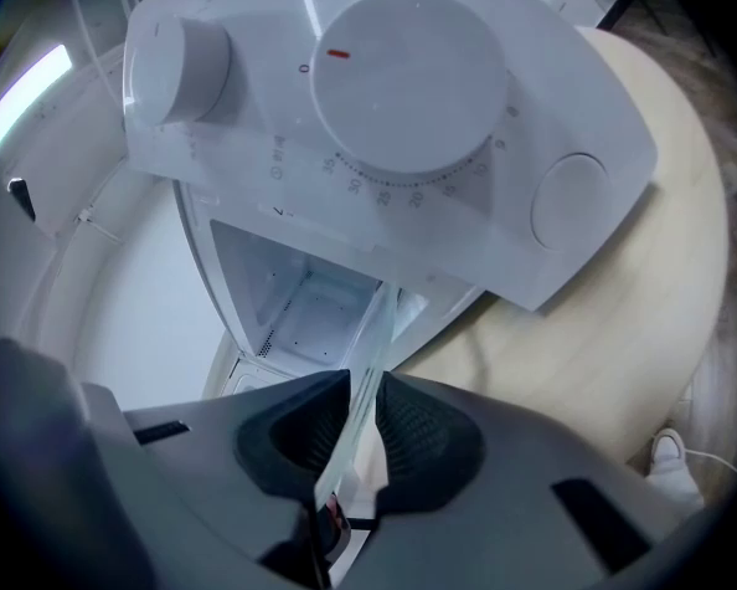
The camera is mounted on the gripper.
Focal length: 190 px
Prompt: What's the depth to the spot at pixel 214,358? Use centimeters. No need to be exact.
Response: Roughly 89 cm.

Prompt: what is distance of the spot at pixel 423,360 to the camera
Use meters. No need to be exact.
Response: 0.19 m from the camera.

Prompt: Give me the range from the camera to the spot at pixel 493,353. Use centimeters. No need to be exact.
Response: It's about 11 cm away.

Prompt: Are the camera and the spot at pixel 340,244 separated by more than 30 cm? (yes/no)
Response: No

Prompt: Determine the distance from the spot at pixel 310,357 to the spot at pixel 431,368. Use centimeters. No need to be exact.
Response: Estimated: 25 cm.

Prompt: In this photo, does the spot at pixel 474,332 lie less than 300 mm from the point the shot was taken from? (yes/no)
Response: Yes

